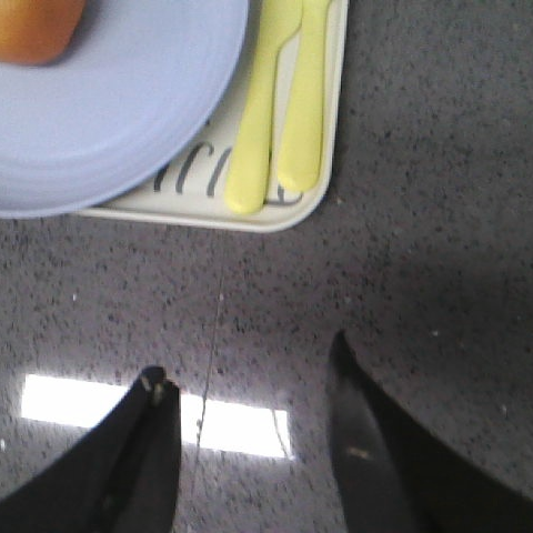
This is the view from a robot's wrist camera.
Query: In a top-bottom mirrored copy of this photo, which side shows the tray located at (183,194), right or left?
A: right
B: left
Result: B: left
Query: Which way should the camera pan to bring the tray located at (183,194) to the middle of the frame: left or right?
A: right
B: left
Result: B: left
